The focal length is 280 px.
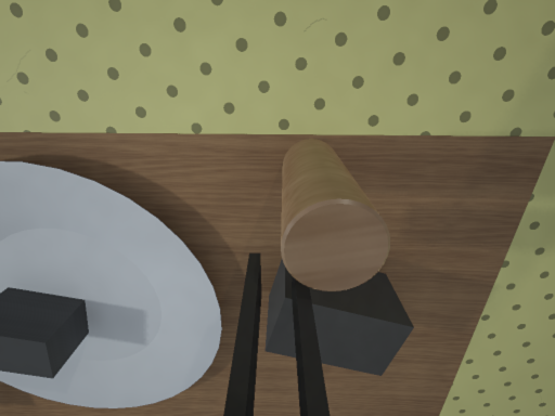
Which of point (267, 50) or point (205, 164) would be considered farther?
point (205, 164)

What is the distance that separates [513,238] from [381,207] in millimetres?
91

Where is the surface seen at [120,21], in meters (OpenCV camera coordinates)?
(-0.076, -0.091, 0.134)

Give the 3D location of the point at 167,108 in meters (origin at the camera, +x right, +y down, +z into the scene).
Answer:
(-0.060, -0.054, 0.150)

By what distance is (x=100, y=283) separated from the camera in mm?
196

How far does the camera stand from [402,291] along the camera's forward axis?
198 millimetres

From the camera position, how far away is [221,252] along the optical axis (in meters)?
0.188

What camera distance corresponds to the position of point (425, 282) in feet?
0.636

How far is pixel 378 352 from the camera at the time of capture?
0.159 m

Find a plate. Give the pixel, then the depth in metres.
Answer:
(117, 283), 0.196 metres

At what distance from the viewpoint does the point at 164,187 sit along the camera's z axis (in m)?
0.169

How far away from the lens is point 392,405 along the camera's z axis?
0.253 metres

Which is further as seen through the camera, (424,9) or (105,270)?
(105,270)

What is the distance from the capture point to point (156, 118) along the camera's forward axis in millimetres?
152

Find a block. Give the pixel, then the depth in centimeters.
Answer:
(343, 323), 15.0 centimeters

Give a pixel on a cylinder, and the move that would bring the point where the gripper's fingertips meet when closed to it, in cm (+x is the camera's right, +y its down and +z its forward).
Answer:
(327, 221), offset (1.4, -2.5, -4.7)

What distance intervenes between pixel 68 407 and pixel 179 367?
14.8cm

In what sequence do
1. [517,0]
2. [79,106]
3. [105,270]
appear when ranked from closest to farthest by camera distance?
1. [517,0]
2. [79,106]
3. [105,270]

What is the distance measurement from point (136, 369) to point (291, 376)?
0.426 feet

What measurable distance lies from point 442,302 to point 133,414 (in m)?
0.300
